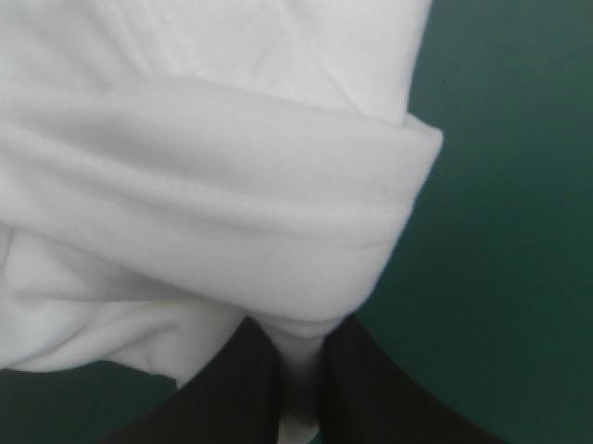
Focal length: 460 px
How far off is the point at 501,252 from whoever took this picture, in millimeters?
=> Around 178 millimeters.
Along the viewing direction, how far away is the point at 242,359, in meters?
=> Roughly 0.083 meters from the viewpoint.
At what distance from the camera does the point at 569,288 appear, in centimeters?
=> I'd say 18.2 centimeters.
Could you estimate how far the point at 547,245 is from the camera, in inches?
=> 7.0 inches, roughly.
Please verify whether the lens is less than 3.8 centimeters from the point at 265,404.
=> no
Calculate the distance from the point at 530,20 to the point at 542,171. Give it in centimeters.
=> Around 5.3 centimeters.
